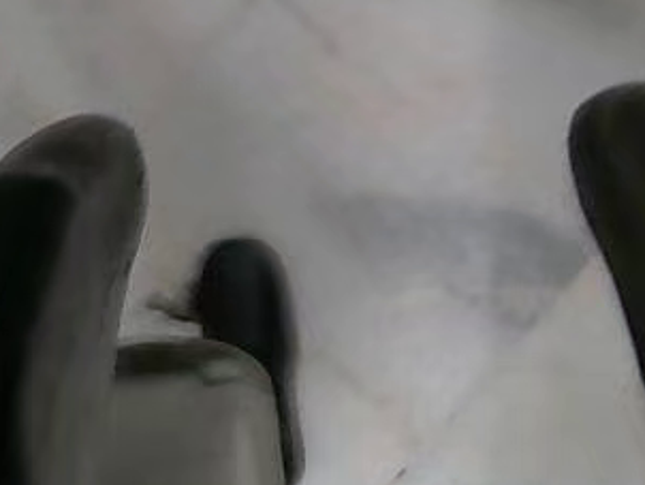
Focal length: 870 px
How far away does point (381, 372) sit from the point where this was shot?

About 659 mm

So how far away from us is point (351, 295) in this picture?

About 650 mm

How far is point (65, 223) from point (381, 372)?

About 602 mm

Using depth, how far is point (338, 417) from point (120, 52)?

About 322 mm

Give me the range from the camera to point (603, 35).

About 638 mm

